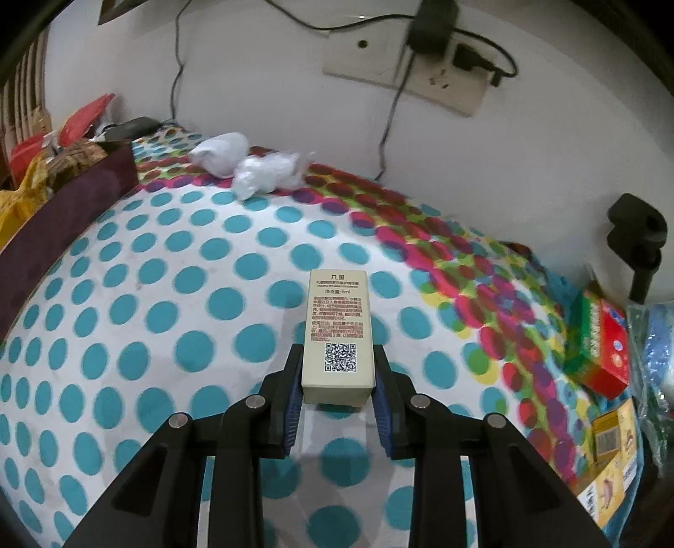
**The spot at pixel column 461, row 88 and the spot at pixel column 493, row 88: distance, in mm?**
33 mm

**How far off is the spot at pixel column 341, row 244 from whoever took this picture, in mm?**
201 mm

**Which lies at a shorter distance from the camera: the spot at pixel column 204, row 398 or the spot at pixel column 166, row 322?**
the spot at pixel column 204, row 398

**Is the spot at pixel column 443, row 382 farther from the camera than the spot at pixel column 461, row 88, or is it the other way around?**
the spot at pixel column 461, row 88

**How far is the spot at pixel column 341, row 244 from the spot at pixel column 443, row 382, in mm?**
126 mm

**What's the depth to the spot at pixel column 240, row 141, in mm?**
230 mm

